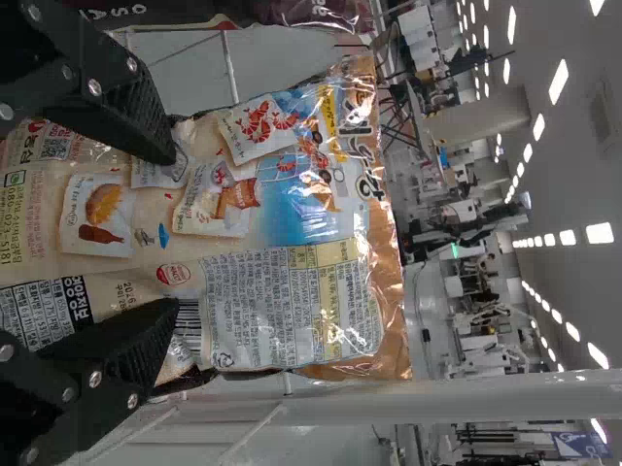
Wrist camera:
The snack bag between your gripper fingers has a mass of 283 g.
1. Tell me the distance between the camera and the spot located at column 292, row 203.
16.7 centimeters
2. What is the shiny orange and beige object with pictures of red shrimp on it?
A bag of shrimp snacks
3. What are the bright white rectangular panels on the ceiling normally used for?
They are used to light up the room.
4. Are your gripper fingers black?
Yes, they are black.
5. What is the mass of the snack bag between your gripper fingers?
283 g
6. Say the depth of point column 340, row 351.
18.4 centimeters
